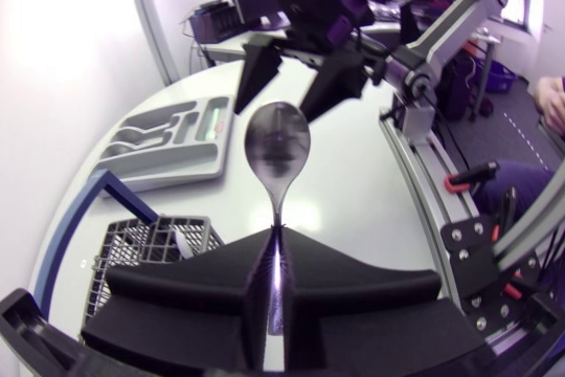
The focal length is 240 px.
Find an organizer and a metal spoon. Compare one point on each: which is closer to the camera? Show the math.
Organizer: pixel (165, 151), depth ≈ 45.1 cm
Metal spoon: pixel (276, 132), depth ≈ 9.8 cm
Comparison: 9.8 < 45.1
Closer: metal spoon
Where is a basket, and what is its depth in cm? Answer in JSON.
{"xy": [137, 244], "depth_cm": 20.6}
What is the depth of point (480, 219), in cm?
22.5
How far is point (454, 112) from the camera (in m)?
1.365
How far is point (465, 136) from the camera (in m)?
1.309
